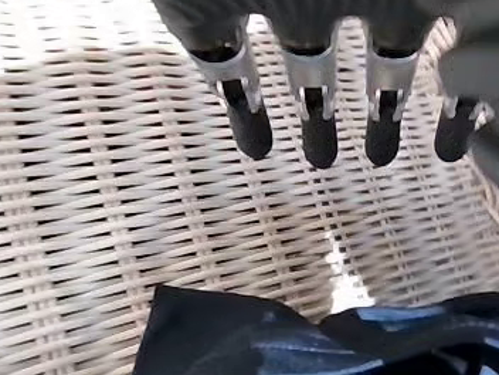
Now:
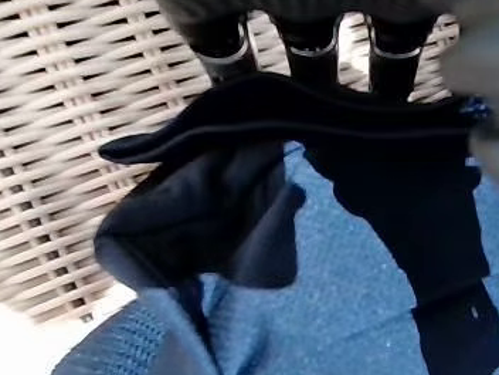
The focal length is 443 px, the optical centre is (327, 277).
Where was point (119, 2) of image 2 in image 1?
[115, 250]
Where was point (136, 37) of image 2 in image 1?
[125, 279]
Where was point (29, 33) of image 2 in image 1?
[22, 276]
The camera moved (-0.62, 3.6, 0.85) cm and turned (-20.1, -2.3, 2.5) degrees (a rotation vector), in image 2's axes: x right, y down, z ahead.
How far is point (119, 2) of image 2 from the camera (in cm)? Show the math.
In image 1: (115, 250)
Lens distortion: small
With the camera's turn undone = (115, 250) rotated by (20.1, 2.3, -2.5) degrees = (115, 96)
Shift in y = 96 - 2 = 94 px
Pixels from centre = 96 - 277 = -181 px
Depth = (focal length * move down - pixels from centre * move ahead) / shift = (443 * 3.6 - (-181) * 0.85) / 94 = (1594.8 - (-153.85)) / 94 = 1748.65 / 94 = 18.6 cm
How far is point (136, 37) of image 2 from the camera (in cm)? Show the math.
In image 1: (125, 279)
Lens distortion: small
With the camera's turn undone = (125, 279) rotated by (20.1, 2.3, -2.5) degrees = (132, 128)
Shift in y = 128 - 37 = 91 px
Pixels from centre = 128 - 277 = -149 px
Depth = (focal length * move down - pixels from centre * move ahead) / shift = (443 * 3.6 - (-149) * 0.85) / 91 = (1594.8 - (-126.65)) / 91 = 1721.45 / 91 = 18.9 cm
